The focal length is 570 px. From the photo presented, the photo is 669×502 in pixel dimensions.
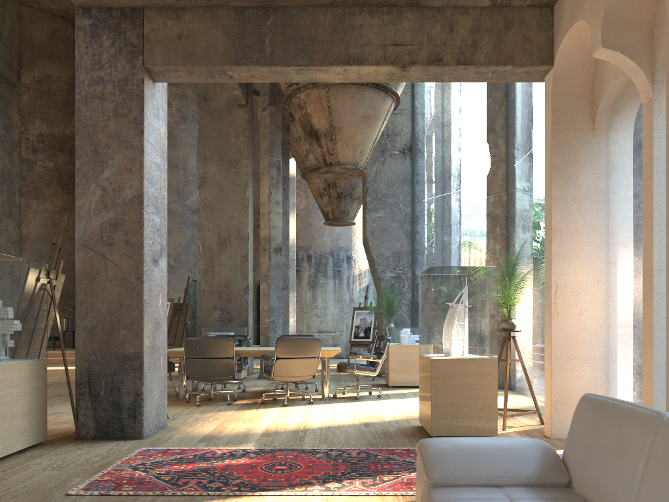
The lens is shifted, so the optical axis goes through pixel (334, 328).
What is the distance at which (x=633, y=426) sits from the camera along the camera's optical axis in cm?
192

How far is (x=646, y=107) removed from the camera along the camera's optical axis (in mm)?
4292

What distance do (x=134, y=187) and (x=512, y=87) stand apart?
71.5 ft

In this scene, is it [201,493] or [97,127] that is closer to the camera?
[201,493]

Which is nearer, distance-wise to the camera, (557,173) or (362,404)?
(557,173)

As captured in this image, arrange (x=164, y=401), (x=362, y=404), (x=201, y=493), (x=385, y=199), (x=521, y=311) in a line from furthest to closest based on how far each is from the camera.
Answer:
1. (x=521, y=311)
2. (x=385, y=199)
3. (x=362, y=404)
4. (x=164, y=401)
5. (x=201, y=493)

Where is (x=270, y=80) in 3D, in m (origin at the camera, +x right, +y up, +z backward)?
(-0.60, 2.33, -5.38)

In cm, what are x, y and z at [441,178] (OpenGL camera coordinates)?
(866, 1212, -4625)

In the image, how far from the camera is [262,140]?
37.1 feet

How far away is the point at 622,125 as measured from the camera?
1106 inches

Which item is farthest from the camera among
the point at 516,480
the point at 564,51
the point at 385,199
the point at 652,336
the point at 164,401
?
the point at 385,199

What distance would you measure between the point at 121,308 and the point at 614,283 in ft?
92.8

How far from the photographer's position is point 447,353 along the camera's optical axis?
34030 mm

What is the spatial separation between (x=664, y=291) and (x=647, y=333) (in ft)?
1.06

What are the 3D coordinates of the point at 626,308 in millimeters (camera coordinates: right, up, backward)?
(15025, 1055, -29573)

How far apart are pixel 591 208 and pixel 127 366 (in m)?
4.39

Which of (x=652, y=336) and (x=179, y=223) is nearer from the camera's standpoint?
(x=652, y=336)

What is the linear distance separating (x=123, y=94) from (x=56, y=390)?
5684 mm

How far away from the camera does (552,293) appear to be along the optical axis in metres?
5.16

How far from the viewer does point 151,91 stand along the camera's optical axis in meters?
5.32

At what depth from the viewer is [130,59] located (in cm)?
512

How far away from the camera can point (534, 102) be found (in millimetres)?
13274

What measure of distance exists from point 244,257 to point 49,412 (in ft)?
19.7
